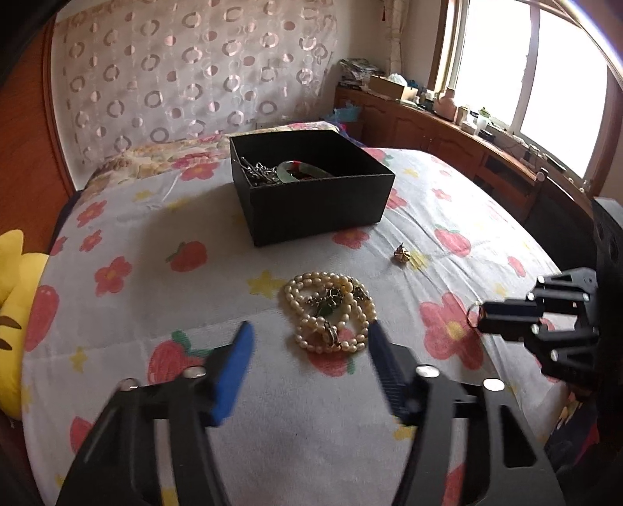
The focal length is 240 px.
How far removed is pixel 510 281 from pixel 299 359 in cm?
24.1

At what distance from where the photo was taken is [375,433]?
107mm

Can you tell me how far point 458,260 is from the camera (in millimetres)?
211

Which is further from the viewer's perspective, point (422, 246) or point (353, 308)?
point (422, 246)

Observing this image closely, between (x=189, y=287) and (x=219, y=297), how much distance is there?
0.088 feet

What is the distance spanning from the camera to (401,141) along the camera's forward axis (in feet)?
4.756

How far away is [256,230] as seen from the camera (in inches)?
7.11

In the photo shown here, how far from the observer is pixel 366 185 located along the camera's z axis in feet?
0.619

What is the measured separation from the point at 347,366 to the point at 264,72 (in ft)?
6.994

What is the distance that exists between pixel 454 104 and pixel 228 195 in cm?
173.0

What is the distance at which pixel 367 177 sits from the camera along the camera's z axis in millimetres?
183

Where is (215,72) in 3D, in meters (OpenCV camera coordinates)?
(-0.738, -1.484, 1.285)

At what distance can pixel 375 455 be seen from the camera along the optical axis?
0.098m

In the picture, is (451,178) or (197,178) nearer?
(197,178)

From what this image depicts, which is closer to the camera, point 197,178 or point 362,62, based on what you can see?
point 197,178

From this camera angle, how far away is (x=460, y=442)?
0.321 feet

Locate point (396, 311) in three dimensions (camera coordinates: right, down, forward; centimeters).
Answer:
(6.3, 3.4, 16.6)
